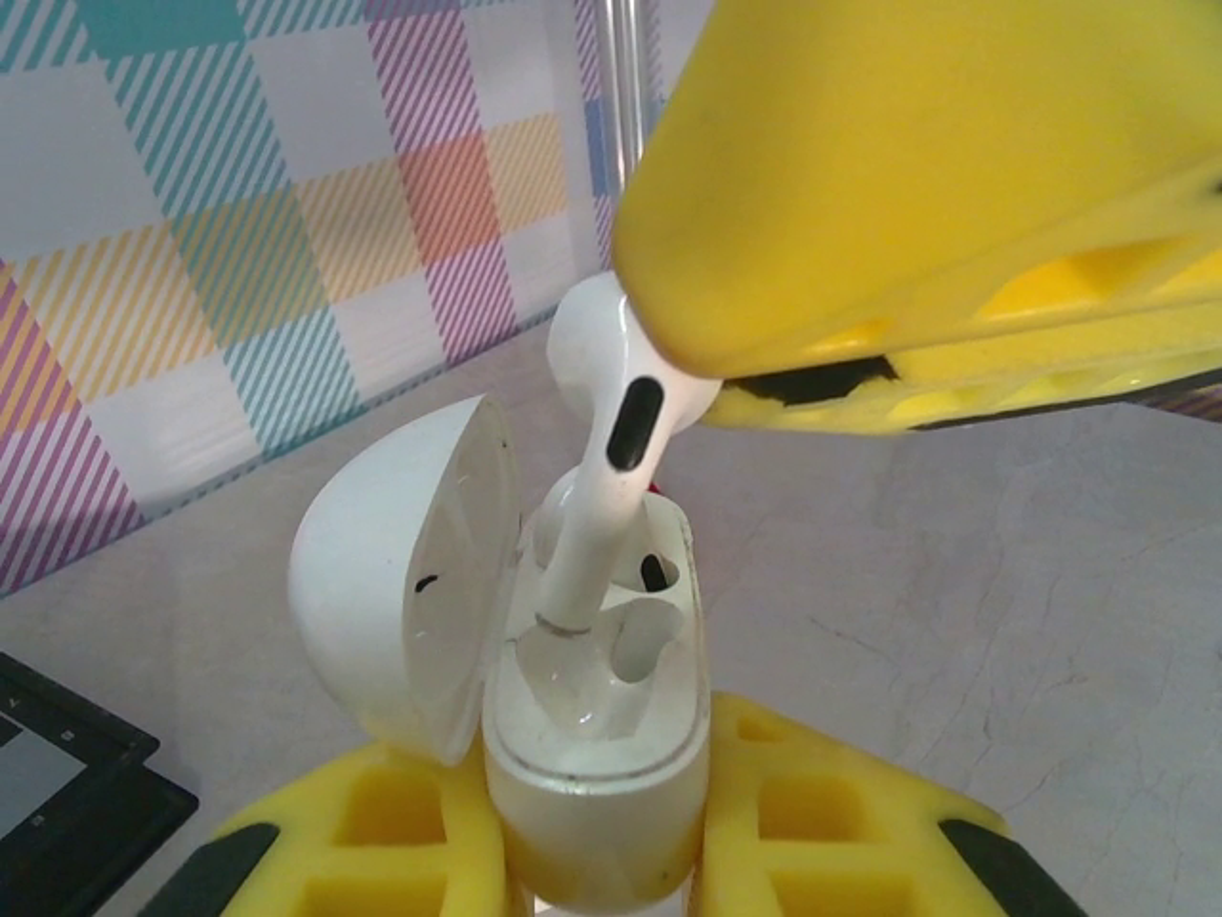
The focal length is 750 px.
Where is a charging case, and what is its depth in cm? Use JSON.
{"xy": [417, 564], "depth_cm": 6.1}
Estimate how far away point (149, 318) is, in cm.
46.6
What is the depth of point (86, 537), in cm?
47.3
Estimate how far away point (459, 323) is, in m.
0.65
